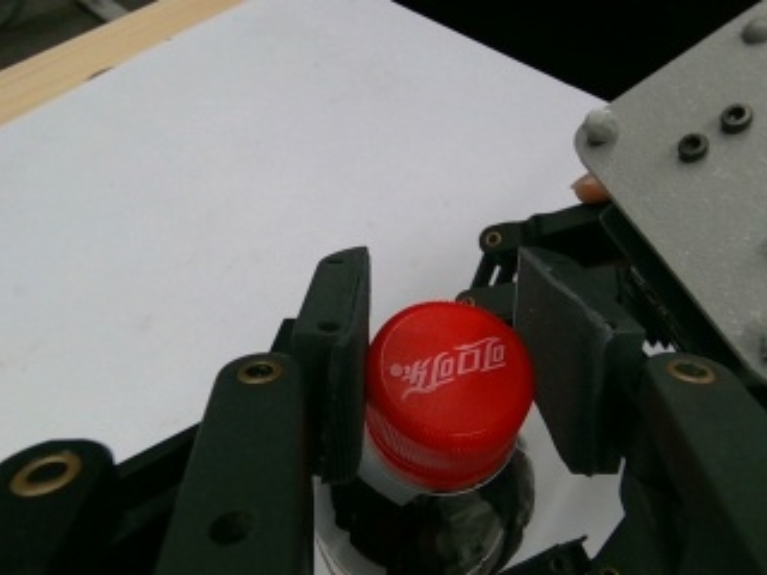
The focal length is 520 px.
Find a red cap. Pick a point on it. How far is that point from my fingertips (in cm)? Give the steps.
Where the fingertips would meet: pixel (452, 322), depth ~ 11.4 cm
Red cap: pixel (449, 386), depth ~ 10.1 cm
Ahead = object depth - fingertip depth = 10.1 - 11.4 = -1.3 cm
Right of the fingertips ~ -0.2 cm
Down from the fingertips ~ 1.2 cm
Straight-line distance = sqrt(ahead**2 + right**2 + down**2) = sqrt((-1.3)**2 + (-0.2)**2 + 1.2**2) = 1.8 cm
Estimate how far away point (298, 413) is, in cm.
6.5
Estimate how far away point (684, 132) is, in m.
0.090
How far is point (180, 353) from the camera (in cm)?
29.1
